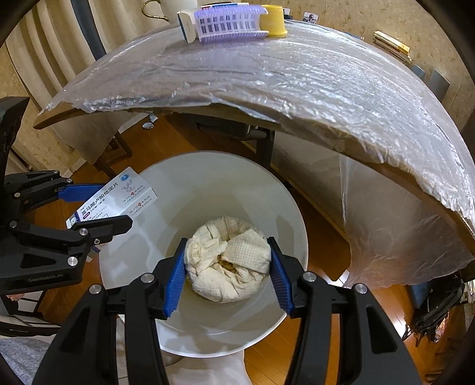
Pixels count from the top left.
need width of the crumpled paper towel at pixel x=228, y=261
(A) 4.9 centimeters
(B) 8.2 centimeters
A
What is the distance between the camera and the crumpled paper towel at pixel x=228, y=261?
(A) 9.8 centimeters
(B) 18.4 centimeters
A
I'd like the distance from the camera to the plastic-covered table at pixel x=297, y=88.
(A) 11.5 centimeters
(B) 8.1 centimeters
B
